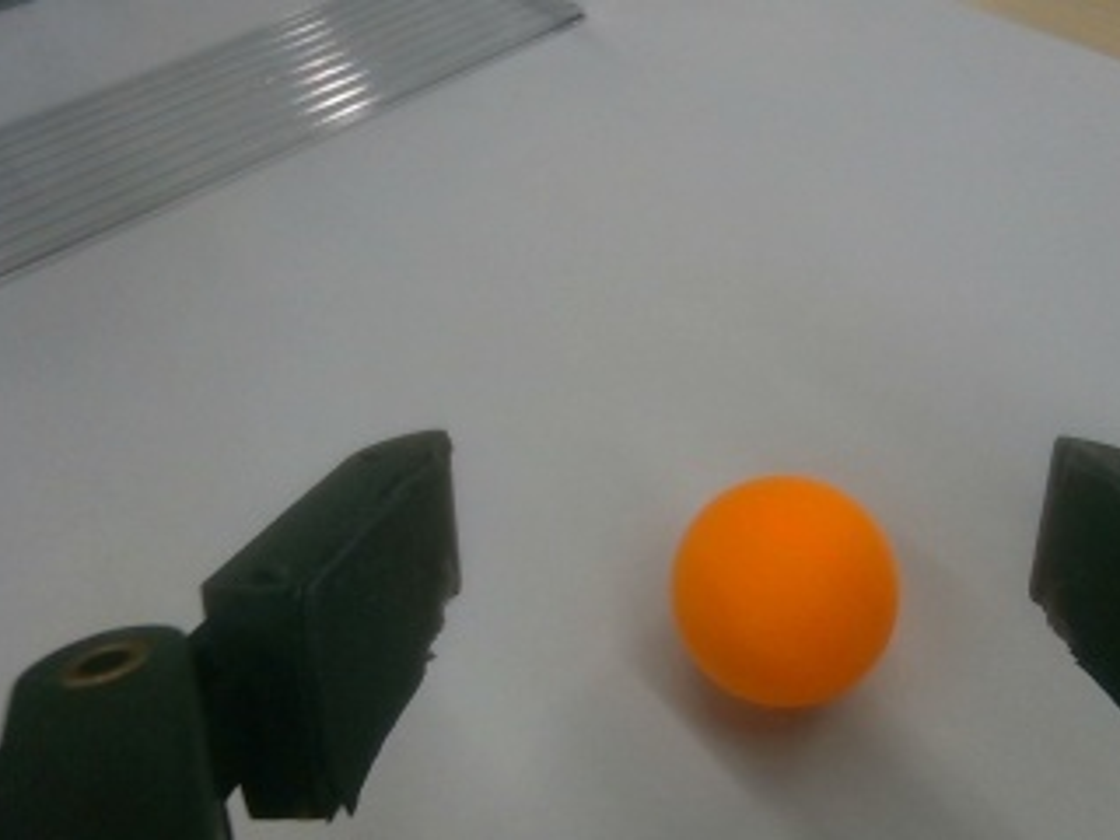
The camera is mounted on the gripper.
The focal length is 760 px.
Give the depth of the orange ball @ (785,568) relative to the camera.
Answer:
12.5 cm.
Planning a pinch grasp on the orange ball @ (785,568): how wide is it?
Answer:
3.8 cm
